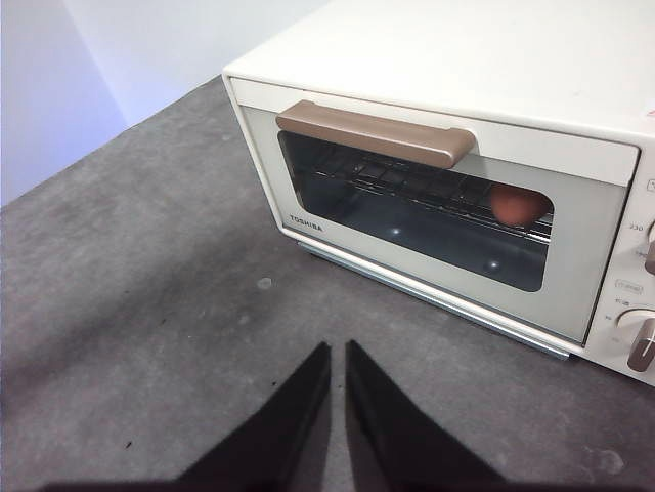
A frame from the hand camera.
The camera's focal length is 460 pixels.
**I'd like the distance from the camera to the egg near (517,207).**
Maybe 308 mm.

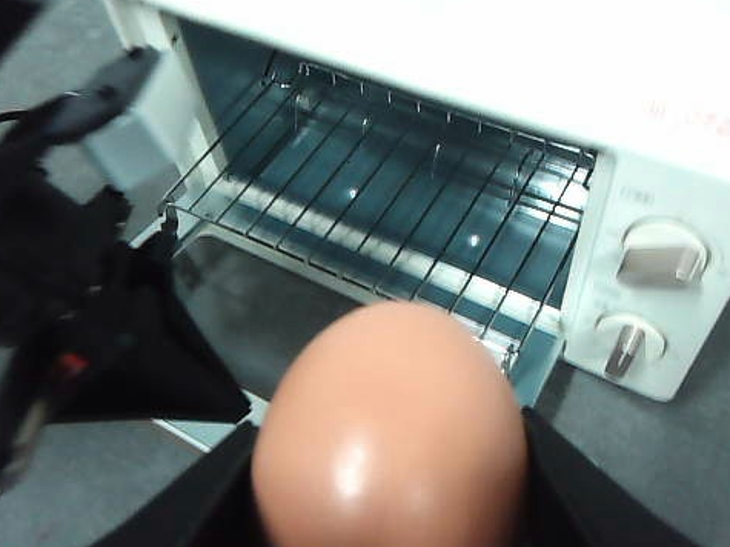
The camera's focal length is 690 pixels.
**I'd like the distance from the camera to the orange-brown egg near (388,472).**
Maybe 85 mm.

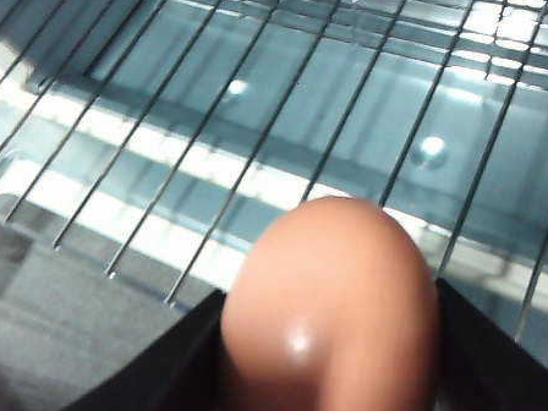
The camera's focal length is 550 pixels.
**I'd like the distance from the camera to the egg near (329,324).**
Maybe 87 mm.

